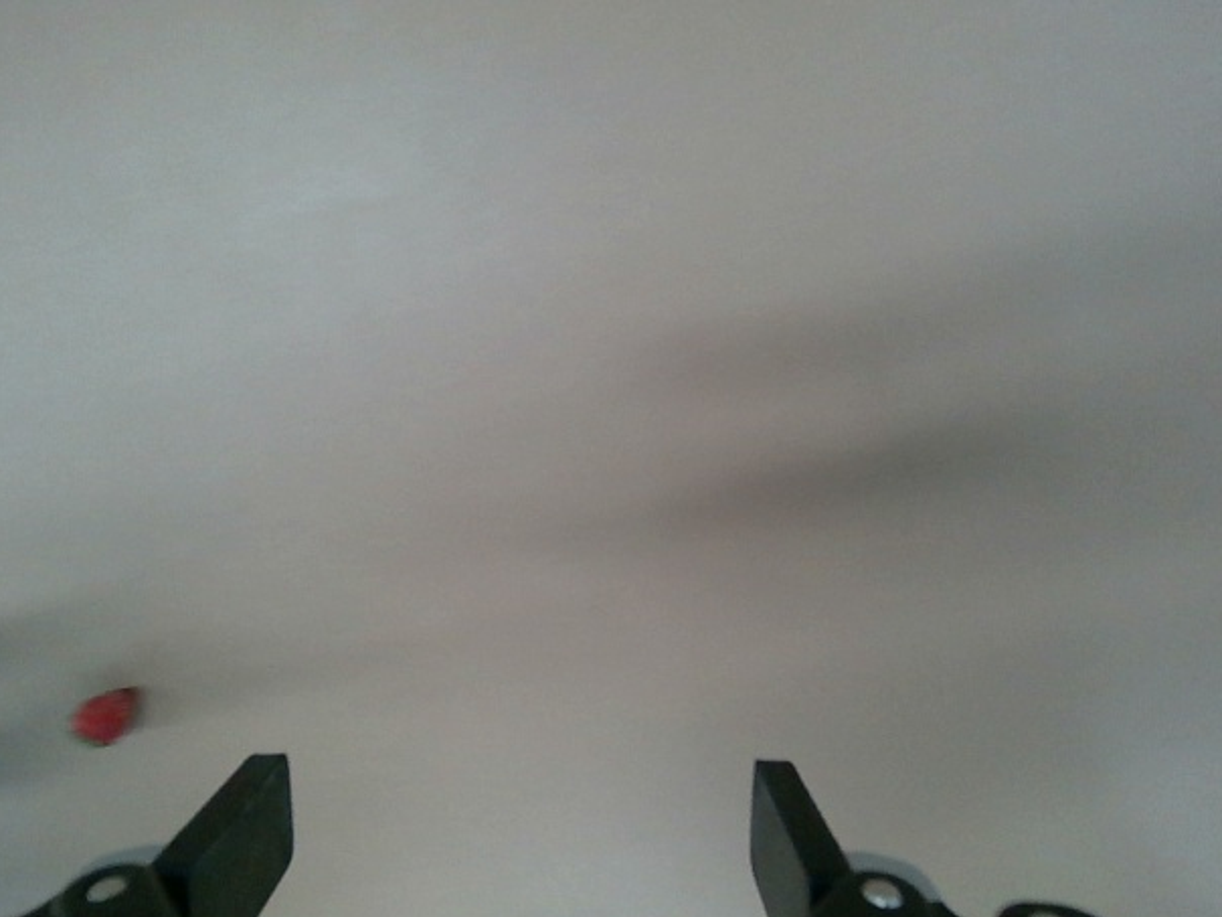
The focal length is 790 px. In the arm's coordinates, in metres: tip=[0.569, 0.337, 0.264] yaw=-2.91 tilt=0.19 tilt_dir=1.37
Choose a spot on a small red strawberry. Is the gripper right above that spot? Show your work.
Small red strawberry: pixel (108, 713)
Going straight down, the gripper lands at: (594, 457)
Gap right in the picture: about -0.293 m
Gap up in the picture: about -0.158 m
Picture right, in the arm's axes = (cos(yaw), sin(yaw)) = (cos(-2.91), sin(-2.91)) = (-0.973, -0.230)
Picture up, in the arm's axes = (-sin(yaw), cos(yaw)) = (0.230, -0.973)
Move = gap right * picture right + gap up * picture up = -0.293 * (-0.973, -0.230) + (-0.158) * (0.230, -0.973) = (0.249, 0.221) m
Goal = tip + move = (0.569, 0.337) + (0.249, 0.221) = (0.818, 0.558) m
Length of the move = sqrt(0.249^2 + 0.221^2) = 0.333 m
Lined up (within 0.02 m)? 0.333 >= 0.02, so no
